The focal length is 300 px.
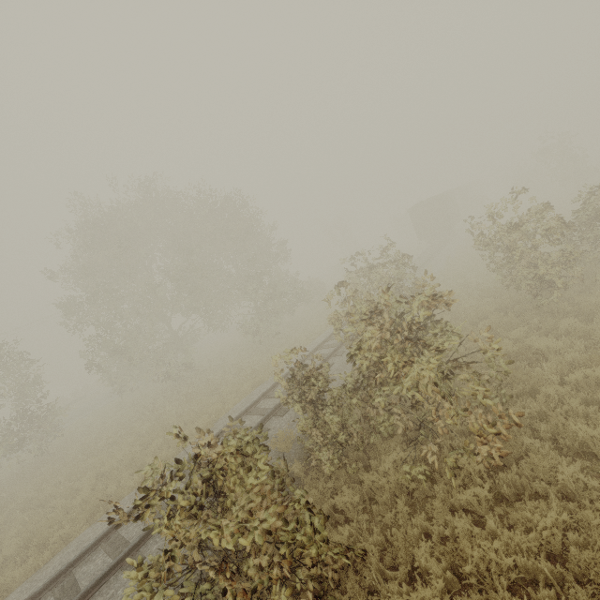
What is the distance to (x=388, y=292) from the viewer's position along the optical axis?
6.35 meters

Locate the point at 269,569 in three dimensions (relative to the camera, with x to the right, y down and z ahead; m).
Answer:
(-0.42, 3.76, 4.18)

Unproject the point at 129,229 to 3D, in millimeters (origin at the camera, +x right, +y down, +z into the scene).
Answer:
(-11104, -4619, 19578)

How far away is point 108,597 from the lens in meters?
5.92

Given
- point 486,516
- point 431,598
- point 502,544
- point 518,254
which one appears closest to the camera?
point 431,598

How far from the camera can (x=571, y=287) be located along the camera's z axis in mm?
11062

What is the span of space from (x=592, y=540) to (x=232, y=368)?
17.6m

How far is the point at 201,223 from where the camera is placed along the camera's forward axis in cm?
2158

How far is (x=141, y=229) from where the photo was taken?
2212 centimetres

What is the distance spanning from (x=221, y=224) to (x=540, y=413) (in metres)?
20.5

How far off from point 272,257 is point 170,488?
2185 centimetres

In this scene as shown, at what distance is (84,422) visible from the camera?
23562 mm

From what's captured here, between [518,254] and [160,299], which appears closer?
[518,254]

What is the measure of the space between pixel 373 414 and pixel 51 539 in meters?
10.6

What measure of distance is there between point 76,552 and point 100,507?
90.2 inches

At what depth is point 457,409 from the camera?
17.9 feet

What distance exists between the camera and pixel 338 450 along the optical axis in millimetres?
6871

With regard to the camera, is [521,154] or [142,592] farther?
[521,154]

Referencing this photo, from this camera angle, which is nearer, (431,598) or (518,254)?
(431,598)

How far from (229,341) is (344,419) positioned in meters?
24.6

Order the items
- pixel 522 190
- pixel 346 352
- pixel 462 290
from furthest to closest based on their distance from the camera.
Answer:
pixel 462 290, pixel 346 352, pixel 522 190

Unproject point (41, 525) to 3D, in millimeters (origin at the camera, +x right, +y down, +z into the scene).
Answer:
(-9242, 8068, 10734)
